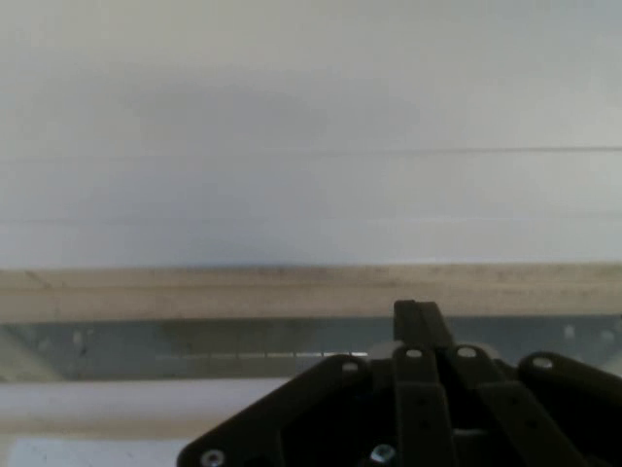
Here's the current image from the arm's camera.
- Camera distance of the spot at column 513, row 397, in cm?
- 11 centimeters
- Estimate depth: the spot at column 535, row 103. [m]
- 0.25 meters
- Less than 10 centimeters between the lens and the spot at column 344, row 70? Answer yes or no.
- No
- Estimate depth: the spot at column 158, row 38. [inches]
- 9 inches
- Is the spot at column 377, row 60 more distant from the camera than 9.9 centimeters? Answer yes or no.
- Yes
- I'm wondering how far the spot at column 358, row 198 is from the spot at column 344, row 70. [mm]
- 55 millimeters
